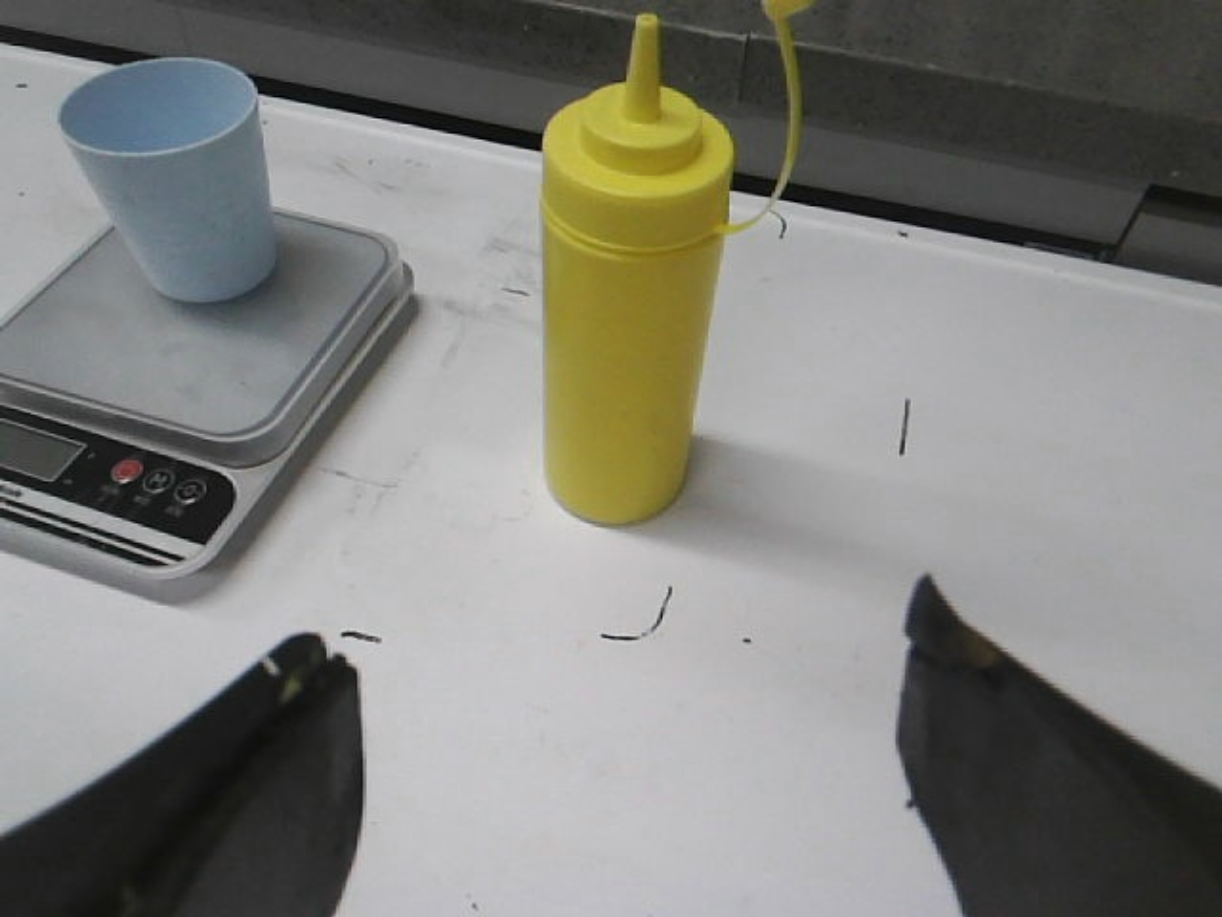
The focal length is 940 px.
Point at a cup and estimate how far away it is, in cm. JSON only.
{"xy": [163, 134], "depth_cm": 41.2}
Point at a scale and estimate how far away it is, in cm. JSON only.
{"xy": [159, 419], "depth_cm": 38.2}
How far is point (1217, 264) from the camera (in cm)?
53.3
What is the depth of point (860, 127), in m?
0.52
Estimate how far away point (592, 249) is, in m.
0.29
